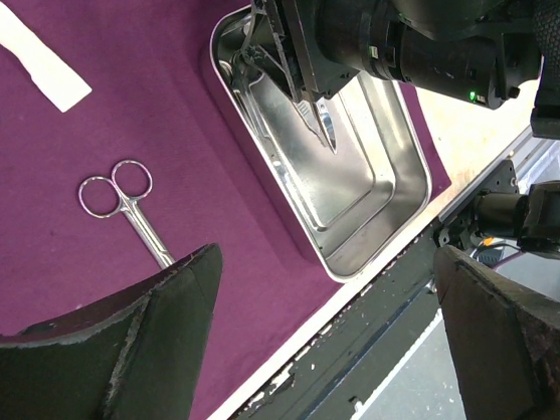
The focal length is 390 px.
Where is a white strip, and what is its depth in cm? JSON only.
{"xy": [53, 76], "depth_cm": 24.2}
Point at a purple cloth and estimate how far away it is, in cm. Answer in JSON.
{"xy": [132, 26], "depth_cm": 26.7}
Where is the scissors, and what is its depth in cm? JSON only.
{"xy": [127, 205], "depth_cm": 27.6}
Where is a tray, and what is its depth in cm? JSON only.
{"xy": [339, 165], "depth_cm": 39.3}
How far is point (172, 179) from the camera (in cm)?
29.5
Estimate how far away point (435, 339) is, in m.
0.521
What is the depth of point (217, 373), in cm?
33.3
